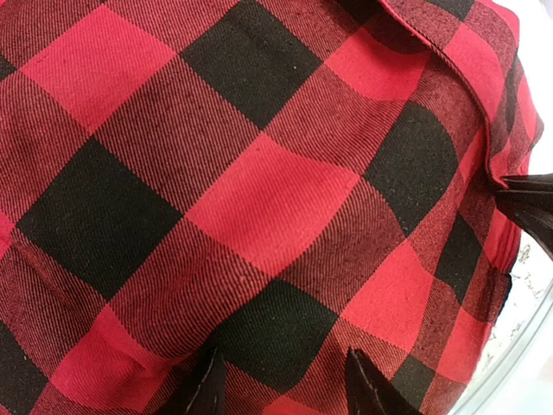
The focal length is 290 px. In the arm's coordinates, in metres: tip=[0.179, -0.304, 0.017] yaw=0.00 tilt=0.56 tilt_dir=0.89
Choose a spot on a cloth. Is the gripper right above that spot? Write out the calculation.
Cloth: pixel (285, 390)
Where the gripper would land: (284, 365)
Gap right in the image ≈ 0.000 m
Gap up in the image ≈ -0.011 m
Image right, in the arm's axes = (cos(yaw), sin(yaw)) = (cos(0.00), sin(0.00)) = (1.000, 0.000)
Image up, in the arm's axes = (-sin(yaw), cos(yaw)) = (0.000, 1.000)
Move = gap right · image right + gap up · image up = 0.000 · (1.000, 0.000) + (-0.011) · (0.000, 1.000) = (0.000, -0.011) m
New position = tip + move = (0.179, -0.304) + (0.000, -0.011) = (0.179, -0.315) m
Length of the move = √(0.000² + (-0.011)²) = 0.011 m
Lined up (within 0.02 m)? 0.011 < 0.02, so yes
